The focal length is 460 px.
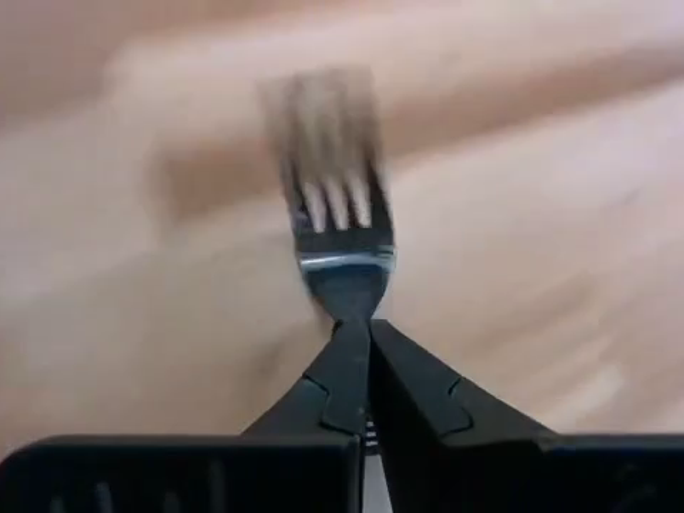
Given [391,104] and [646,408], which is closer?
[391,104]

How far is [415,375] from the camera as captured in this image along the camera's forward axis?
0.246 ft

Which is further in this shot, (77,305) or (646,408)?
(646,408)

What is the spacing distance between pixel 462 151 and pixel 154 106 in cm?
8.3

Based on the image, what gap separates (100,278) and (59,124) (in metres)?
0.036

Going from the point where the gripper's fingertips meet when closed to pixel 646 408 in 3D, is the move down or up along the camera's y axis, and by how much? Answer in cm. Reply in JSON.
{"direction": "down", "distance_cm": 2.9}

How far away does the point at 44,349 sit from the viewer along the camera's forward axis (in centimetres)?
9.8

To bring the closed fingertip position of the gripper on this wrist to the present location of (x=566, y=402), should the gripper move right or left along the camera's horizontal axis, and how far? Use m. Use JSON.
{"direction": "right", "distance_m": 0.062}

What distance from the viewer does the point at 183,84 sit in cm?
11.0

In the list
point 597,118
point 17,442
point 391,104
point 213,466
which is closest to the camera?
point 213,466

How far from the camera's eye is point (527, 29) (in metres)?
0.144

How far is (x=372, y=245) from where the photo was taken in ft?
0.403

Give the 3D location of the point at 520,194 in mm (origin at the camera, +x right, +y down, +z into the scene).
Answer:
(53, -19, 140)

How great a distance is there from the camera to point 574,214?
5.74 inches

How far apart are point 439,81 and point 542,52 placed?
3.9 centimetres

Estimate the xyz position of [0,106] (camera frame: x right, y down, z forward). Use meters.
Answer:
(-0.074, -0.033, 0.097)

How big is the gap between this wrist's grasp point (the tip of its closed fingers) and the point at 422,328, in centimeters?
2.3

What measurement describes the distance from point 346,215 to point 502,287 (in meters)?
0.052

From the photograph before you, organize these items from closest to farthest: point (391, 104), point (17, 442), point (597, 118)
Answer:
1. point (17, 442)
2. point (391, 104)
3. point (597, 118)

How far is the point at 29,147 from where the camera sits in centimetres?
9.9

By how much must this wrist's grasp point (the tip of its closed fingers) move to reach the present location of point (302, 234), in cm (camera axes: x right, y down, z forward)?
(-1.7, -2.6, 0.8)

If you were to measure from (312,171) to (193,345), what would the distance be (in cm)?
5.2

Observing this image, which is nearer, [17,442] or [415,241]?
[17,442]

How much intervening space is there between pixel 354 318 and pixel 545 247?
71mm

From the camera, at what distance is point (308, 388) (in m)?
0.069

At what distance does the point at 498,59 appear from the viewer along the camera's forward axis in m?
0.140

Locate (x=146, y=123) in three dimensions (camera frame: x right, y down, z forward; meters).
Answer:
(-0.046, -0.031, 0.107)
